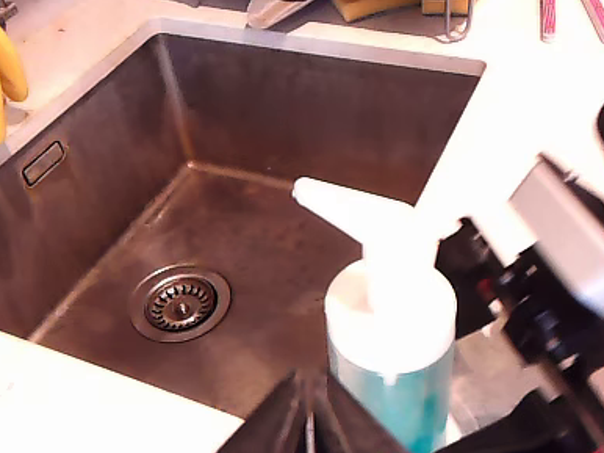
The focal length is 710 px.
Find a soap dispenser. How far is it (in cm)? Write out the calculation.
Position in the image: (390, 303)
Edges: (327, 325), (454, 297)
Apparent size = √((454 - 327)² + (325 - 297)²) = 130 px
Physical size ≈ 5.9 cm
Distance = focal length · physical size / apparent size = 710 · 5.9 / 130 = 32.2 cm
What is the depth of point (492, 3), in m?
0.763
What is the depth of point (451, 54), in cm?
70.0
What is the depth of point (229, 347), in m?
0.736
